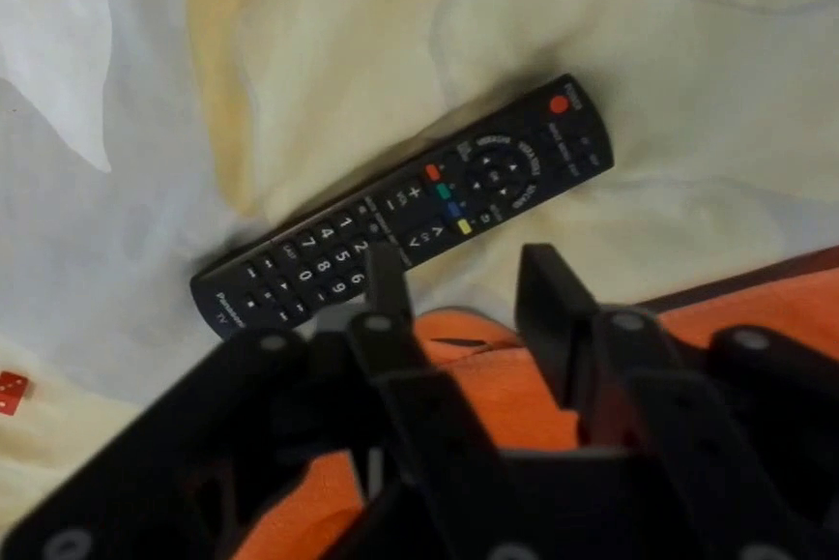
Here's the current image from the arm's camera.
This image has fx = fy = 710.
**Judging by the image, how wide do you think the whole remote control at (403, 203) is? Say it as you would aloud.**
five centimetres

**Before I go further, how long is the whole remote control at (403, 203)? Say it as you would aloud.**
twenty-one centimetres

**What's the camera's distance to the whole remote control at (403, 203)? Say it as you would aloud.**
thirty-three centimetres

